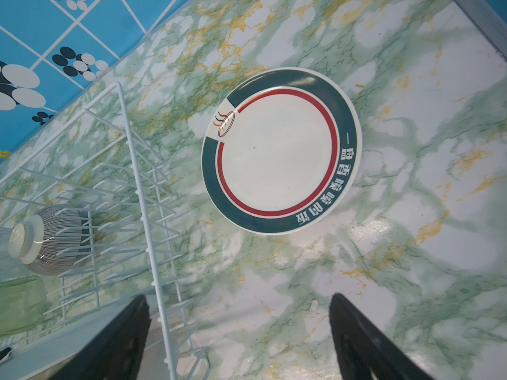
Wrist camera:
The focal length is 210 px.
* **the dish rack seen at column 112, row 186 fingertip range:** 0.365 metres
* **lateral gap from the gripper to the plate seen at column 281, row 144:** right by 0.053 metres
* **approach-axis distance from the jaw tips to the plate:** 0.180 metres
* **the plate offset above or below gripper aim (wrist camera):** up by 0.014 metres
